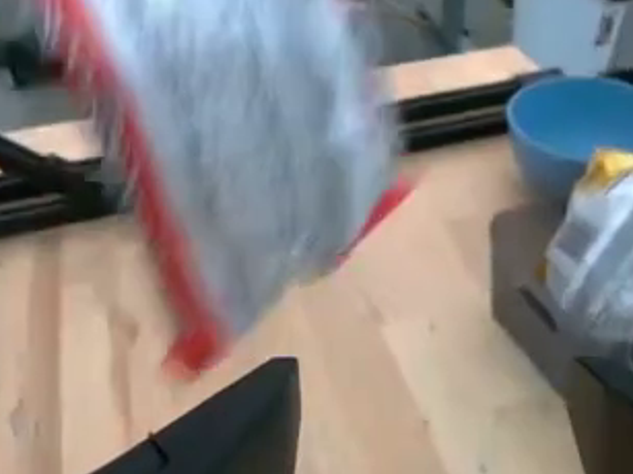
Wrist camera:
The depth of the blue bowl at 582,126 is 652 mm.
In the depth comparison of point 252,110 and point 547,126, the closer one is point 252,110.
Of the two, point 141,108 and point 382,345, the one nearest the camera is point 141,108.
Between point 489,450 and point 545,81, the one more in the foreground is point 489,450.
